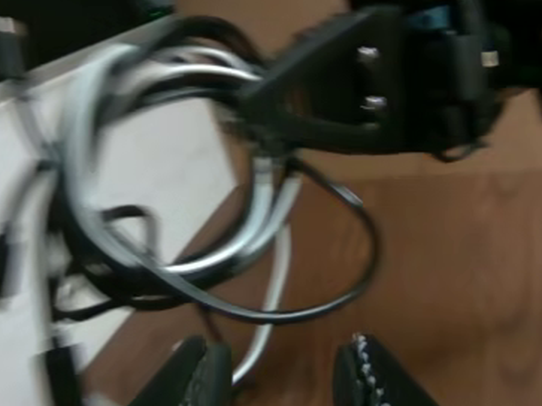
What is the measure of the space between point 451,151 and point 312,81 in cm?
7.0

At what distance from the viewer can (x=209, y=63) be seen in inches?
7.47

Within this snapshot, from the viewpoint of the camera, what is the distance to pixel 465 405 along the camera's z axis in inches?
19.57

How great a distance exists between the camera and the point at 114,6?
0.89 m

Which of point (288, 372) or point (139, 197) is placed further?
point (139, 197)

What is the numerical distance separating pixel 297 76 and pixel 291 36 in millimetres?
706

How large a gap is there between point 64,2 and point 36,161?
0.45 meters

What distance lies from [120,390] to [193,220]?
382 millimetres

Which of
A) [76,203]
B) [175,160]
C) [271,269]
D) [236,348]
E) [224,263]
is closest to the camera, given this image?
[76,203]

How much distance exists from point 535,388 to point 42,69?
0.73 metres

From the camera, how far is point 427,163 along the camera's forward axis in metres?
0.94

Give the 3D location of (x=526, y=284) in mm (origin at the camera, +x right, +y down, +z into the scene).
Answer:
(334, 106, 626)

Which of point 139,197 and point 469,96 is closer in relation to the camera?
point 469,96

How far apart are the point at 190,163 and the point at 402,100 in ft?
2.51

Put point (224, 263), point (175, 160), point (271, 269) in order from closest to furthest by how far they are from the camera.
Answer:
1. point (224, 263)
2. point (271, 269)
3. point (175, 160)

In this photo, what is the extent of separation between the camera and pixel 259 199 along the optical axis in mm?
201

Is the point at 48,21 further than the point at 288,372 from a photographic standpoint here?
Yes

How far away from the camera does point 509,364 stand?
0.53m

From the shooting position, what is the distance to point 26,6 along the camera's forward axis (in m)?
0.94

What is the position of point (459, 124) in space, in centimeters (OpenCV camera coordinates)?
(8.3, -3.5, 21.1)

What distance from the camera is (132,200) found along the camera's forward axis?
2.611 ft

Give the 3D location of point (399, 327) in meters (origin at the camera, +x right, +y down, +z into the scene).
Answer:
(0.163, 0.158, 0.615)

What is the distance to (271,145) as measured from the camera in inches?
7.77
